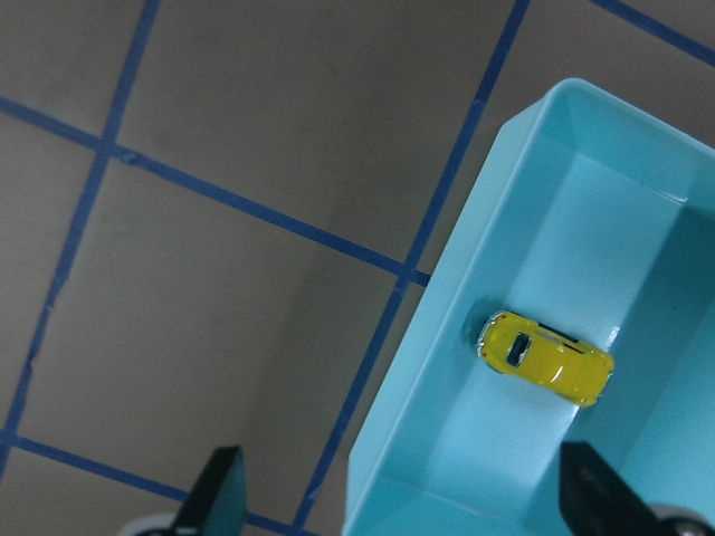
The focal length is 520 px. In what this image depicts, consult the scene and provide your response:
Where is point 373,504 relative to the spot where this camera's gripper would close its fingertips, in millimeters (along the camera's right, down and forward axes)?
(-1, 120, 231)

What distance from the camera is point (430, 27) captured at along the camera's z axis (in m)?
0.371

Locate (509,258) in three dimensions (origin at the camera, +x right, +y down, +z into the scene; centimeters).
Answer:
(11.7, -0.8, 40.4)

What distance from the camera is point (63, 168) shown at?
0.373 metres

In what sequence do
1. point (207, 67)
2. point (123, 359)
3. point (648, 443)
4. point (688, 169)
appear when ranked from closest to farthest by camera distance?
point (688, 169) < point (207, 67) < point (123, 359) < point (648, 443)

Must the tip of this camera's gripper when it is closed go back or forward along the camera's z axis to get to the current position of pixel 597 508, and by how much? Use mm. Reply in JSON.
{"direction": "back", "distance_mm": 38}

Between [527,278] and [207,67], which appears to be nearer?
[207,67]

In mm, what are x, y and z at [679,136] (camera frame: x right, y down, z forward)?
(183, -75, 297)

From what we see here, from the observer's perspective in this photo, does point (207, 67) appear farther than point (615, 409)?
No

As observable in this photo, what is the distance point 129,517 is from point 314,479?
155mm

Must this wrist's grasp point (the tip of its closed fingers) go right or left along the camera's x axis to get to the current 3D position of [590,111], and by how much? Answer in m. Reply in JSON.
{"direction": "right", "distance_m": 0.128}

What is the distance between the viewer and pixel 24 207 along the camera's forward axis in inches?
14.80

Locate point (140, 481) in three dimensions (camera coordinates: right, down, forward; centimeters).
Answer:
(-17.7, 17.3, 41.9)

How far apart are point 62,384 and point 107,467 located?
0.251 feet

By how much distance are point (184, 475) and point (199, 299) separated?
14.7 cm

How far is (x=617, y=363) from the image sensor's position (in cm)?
42.4

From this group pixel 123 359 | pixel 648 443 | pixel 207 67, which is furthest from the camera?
pixel 648 443

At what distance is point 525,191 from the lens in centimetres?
39.6

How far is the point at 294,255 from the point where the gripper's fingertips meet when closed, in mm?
251

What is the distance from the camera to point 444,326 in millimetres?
305

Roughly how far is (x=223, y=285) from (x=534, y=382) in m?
0.244

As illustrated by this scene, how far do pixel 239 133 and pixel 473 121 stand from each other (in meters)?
0.171

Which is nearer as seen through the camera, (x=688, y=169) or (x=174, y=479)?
(x=688, y=169)

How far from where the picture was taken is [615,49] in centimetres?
38.2

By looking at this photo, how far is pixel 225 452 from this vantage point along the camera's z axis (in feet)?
0.459

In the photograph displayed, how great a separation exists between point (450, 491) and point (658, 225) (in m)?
0.273

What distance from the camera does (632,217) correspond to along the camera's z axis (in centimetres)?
40.4
